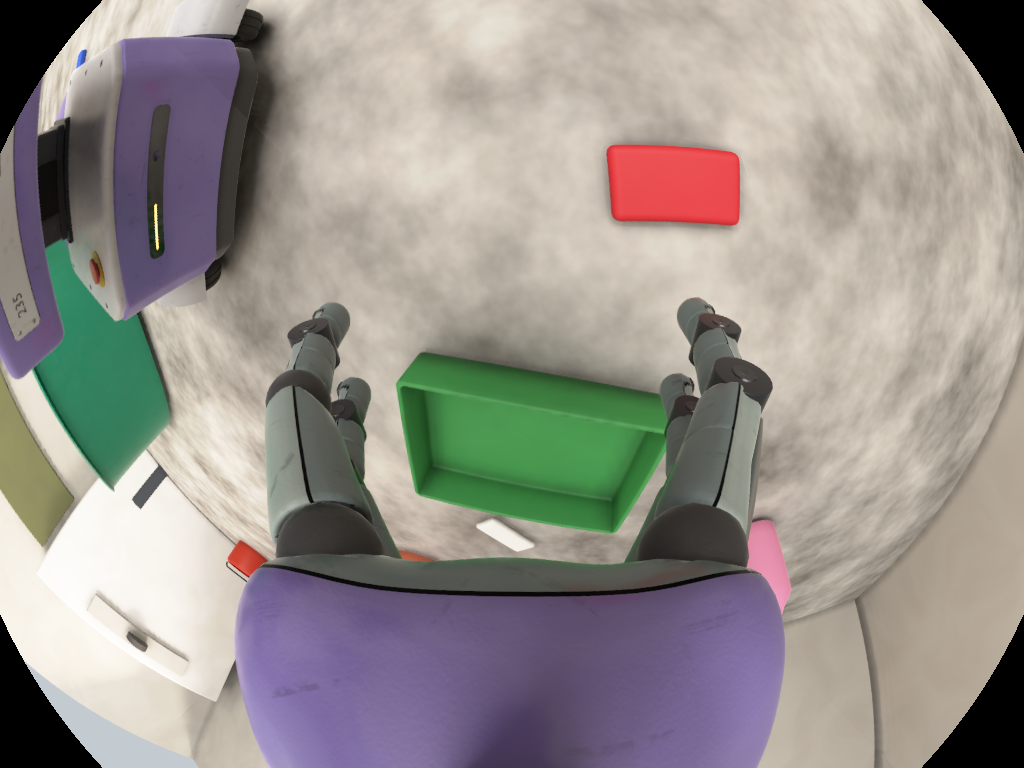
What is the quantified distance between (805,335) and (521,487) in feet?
1.639

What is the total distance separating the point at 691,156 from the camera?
239 millimetres

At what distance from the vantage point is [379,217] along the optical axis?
0.349m

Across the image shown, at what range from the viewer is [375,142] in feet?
0.966

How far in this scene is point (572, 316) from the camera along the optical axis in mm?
383

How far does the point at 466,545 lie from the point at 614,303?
26.53 inches

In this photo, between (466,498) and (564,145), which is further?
(466,498)

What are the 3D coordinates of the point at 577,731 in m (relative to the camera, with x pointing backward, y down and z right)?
(-0.017, 0.029, 0.005)

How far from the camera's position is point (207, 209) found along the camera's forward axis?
0.844ft

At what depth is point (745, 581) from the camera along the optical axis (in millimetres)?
30

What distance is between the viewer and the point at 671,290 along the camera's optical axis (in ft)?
1.116

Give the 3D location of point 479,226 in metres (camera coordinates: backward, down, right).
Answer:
(-0.341, -0.172, -0.035)

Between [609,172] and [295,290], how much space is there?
0.455 meters

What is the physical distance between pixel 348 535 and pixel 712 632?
0.049 m

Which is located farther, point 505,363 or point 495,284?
point 505,363

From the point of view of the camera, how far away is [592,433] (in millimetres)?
470

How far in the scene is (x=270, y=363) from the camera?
533 millimetres

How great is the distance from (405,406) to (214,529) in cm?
288.7

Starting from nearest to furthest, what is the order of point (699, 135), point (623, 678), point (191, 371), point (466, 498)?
point (623, 678), point (699, 135), point (466, 498), point (191, 371)

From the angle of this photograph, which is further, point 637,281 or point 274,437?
point 637,281

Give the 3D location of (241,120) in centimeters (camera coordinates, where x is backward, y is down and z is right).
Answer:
(-22.7, -32.3, -33.2)

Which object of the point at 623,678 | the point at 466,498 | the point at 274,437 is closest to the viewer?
the point at 623,678

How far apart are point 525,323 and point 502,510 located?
30.2cm
